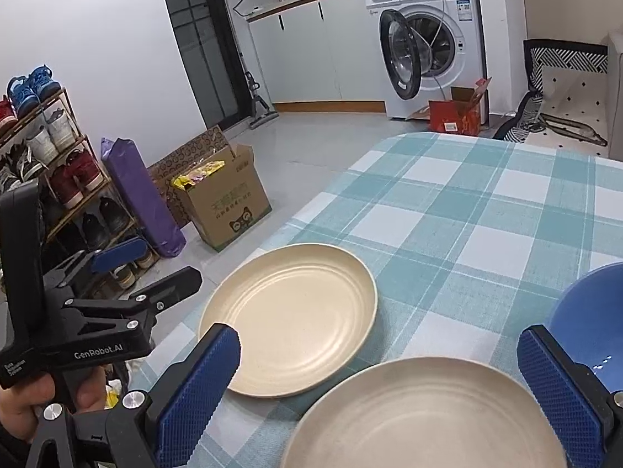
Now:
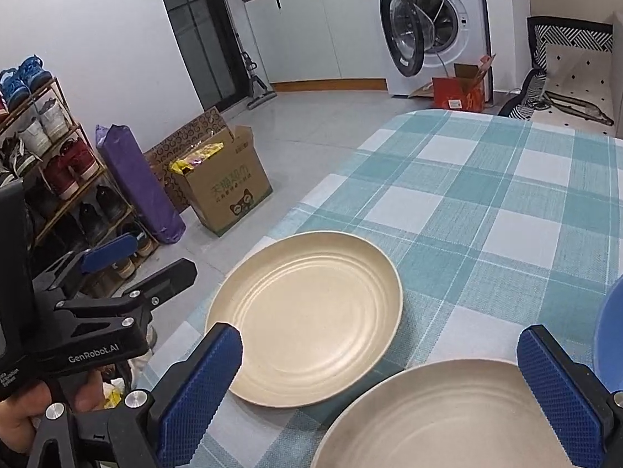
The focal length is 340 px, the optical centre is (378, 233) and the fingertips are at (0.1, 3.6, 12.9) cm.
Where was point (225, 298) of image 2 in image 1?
[218, 303]
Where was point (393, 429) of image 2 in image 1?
[362, 421]
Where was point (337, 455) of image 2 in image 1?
[310, 442]
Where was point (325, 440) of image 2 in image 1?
[299, 428]
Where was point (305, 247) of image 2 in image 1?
[293, 257]
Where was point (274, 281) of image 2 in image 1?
[264, 288]
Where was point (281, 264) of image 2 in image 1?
[270, 273]
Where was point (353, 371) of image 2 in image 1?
[329, 367]
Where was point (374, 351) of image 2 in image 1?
[349, 350]
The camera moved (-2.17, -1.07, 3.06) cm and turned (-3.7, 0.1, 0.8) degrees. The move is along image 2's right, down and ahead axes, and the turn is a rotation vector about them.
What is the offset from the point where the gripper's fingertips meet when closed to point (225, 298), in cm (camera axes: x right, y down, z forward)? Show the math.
Same point in image 1: (218, 303)
Lens distortion: too large to triangulate
Depth by eye ≈ 33.1 cm
Right of the camera ≈ -16.4 cm
Down from the camera ≈ 6.9 cm
From the fingertips = (right, down, depth) − fingertips = (-16.4, 6.9, 33.1) − (0.1, 3.6, 12.9) = (-16.5, 3.3, 20.2) cm
Is that point where the fingertips would close? no
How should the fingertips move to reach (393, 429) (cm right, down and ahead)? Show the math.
Same point in image 1: (362, 421)
Lens distortion: too large to triangulate
Depth by eye ≈ 21.9 cm
Right of the camera ≈ 1.0 cm
Down from the camera ≈ 14.4 cm
From the fingertips = (right, down, depth) − fingertips = (1.0, 14.4, 21.9) − (0.1, 3.6, 12.9) = (0.9, 10.8, 9.0) cm
Is that point where the fingertips would close? no
